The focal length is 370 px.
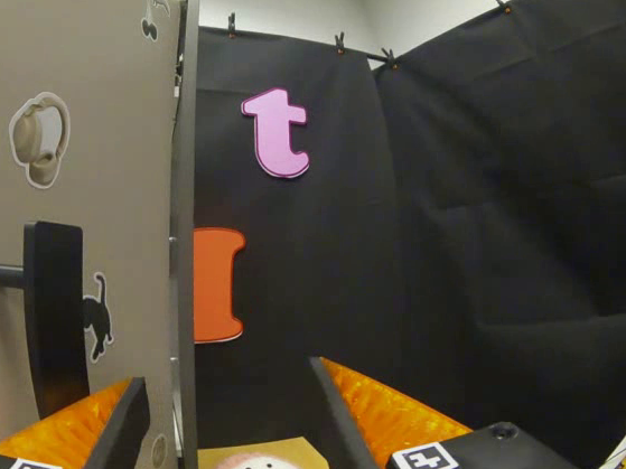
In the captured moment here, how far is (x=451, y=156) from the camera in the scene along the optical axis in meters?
0.90

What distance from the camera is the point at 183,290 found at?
0.31 m

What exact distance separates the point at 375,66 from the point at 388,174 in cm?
47.8

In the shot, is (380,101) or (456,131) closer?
(456,131)

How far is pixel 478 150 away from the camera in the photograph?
2.737ft

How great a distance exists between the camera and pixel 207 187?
0.88 m

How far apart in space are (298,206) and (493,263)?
538mm

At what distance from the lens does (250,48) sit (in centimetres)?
95.2

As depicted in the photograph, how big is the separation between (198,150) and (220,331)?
54.3 cm

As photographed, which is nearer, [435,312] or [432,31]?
[435,312]

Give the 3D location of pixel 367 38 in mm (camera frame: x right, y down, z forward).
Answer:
(369, -1163, 1650)

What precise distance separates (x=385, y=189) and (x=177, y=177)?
803 mm

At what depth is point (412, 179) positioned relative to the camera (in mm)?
1007

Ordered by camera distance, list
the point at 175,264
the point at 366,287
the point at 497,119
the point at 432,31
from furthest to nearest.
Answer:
the point at 432,31 → the point at 366,287 → the point at 497,119 → the point at 175,264

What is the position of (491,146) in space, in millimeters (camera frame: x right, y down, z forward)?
(465, -238, 803)

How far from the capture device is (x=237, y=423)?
86.4cm

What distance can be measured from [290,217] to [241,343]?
0.40 meters

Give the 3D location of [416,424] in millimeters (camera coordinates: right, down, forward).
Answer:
(35, 63, 90)

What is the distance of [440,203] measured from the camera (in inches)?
36.82

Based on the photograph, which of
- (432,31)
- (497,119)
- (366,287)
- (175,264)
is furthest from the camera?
(432,31)

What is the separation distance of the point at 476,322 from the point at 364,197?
496 millimetres

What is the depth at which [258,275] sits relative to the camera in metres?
0.91

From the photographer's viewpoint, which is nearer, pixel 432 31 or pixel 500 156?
pixel 500 156
